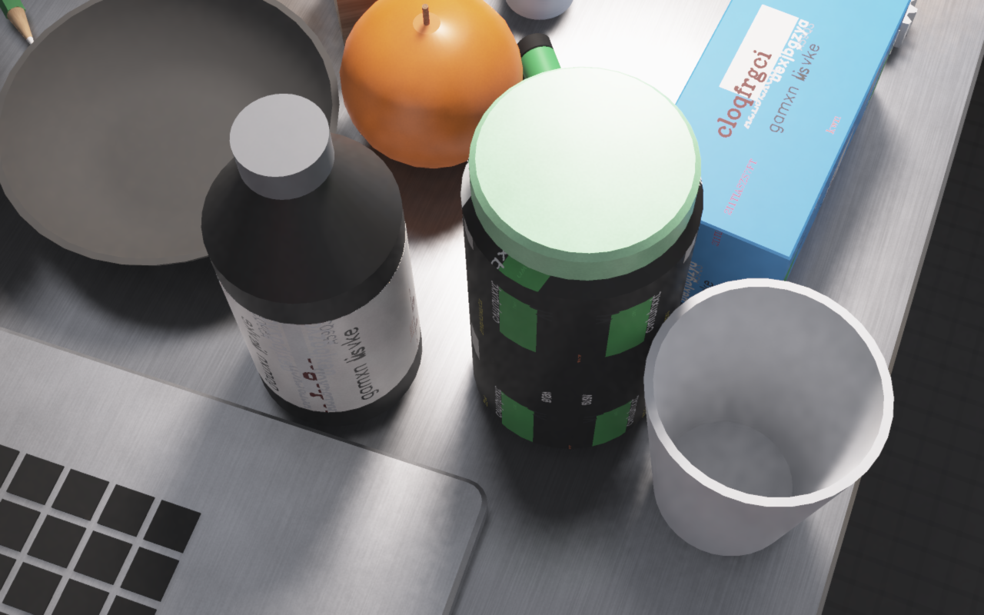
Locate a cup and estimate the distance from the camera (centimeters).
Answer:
[760, 411], 50.0 centimeters

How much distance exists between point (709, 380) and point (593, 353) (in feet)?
0.241

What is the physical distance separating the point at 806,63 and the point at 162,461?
11.49 inches

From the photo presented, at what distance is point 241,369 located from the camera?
531 millimetres

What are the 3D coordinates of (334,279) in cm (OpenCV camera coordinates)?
(-5.1, -0.9, 42.2)

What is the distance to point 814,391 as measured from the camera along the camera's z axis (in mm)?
468

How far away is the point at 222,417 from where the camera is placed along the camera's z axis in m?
0.509

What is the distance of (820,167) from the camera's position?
49.3cm

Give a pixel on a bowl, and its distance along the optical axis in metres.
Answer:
(144, 117), 0.582 metres

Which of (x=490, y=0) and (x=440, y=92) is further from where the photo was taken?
(x=490, y=0)

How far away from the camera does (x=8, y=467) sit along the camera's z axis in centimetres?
50.0

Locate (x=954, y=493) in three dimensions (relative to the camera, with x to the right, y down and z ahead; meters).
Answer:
(0.476, 0.192, 1.360)

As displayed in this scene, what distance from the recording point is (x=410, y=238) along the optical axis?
55.7 centimetres

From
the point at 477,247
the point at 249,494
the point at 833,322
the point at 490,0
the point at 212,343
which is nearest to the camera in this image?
the point at 477,247

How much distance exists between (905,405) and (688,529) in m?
1.001

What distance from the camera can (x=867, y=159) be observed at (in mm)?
571

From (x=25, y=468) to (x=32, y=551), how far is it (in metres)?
0.033

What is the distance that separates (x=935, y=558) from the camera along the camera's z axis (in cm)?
133.0

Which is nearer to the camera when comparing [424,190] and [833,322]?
[833,322]
